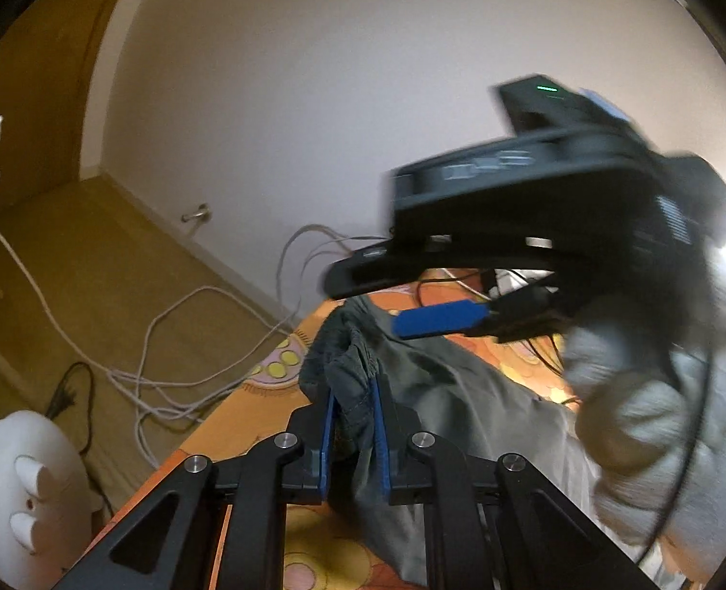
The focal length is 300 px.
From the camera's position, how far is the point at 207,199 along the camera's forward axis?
671 mm

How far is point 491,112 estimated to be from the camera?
14.98 inches

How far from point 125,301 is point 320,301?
19.32 inches

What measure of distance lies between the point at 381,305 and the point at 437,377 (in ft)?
0.31

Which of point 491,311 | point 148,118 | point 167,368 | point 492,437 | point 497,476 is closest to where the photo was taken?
point 497,476

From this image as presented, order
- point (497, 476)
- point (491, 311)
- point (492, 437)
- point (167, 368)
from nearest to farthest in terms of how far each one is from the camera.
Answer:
point (497, 476) → point (491, 311) → point (492, 437) → point (167, 368)

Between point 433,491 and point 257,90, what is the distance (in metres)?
0.70

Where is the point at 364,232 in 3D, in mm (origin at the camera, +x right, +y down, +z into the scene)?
(4, -119, 552)

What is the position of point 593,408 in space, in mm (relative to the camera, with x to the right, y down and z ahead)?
(84, 40, 77)

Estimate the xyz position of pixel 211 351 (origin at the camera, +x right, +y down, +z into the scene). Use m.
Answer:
(-0.325, 0.120, 0.572)

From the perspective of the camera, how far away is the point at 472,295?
0.38 metres

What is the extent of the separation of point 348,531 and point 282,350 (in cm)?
12.0

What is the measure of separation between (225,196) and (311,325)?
58.3 centimetres

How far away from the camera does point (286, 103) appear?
49.2cm

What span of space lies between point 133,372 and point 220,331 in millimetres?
228

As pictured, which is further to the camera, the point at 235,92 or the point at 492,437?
the point at 235,92

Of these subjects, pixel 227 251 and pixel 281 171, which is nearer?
pixel 281 171

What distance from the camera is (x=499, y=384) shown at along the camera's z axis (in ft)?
0.72

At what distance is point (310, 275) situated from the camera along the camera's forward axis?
64.4 cm

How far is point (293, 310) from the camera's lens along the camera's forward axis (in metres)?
0.71

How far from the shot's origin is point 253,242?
2.198 ft

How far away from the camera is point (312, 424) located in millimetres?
85

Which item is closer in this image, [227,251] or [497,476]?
[497,476]
